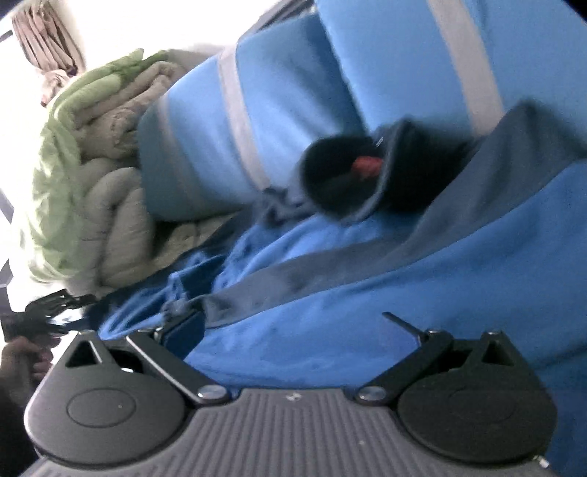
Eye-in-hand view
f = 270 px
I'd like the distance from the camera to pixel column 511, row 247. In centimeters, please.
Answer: roughly 15.9 centimeters
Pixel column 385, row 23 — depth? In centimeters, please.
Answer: roughly 23.9 centimeters
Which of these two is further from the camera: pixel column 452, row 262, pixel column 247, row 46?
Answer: pixel column 247, row 46
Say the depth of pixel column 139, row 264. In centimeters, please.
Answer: roughly 60.4 centimeters
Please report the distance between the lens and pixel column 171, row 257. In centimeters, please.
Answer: roughly 57.8 centimeters
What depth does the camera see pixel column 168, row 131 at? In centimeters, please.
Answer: roughly 51.3 centimeters
